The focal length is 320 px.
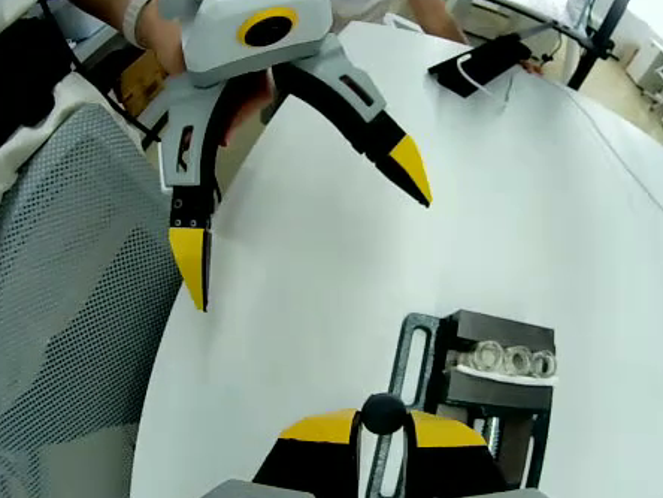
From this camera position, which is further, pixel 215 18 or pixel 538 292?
pixel 538 292

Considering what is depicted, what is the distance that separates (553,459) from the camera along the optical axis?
0.170 metres

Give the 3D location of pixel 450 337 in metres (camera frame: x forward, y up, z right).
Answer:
(0.193, -0.059, 0.078)

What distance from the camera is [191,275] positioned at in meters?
0.164

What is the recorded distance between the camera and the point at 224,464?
18.2cm

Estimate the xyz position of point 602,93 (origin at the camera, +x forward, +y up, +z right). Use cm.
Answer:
(185.5, 151.4, 242.6)

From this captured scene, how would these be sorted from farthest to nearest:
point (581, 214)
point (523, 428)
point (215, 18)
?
point (581, 214) → point (523, 428) → point (215, 18)

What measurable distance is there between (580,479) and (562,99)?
56.2 centimetres

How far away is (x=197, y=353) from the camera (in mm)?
221

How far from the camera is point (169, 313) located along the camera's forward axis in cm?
26.8

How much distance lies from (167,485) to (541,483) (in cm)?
30.0

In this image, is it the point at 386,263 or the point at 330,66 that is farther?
the point at 386,263

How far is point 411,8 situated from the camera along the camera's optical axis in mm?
632

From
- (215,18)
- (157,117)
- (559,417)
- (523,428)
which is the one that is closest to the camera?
(215,18)

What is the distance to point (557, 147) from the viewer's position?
334mm

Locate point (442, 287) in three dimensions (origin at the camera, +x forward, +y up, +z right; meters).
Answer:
(0.244, -0.032, 0.090)

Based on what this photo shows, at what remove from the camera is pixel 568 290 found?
0.240 m

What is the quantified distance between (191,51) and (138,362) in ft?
0.813

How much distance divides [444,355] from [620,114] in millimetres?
3132

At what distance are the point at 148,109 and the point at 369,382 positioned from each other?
175.1cm

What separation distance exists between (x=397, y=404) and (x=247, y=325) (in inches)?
5.84

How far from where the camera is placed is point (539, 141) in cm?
33.6

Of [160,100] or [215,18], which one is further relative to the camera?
[160,100]
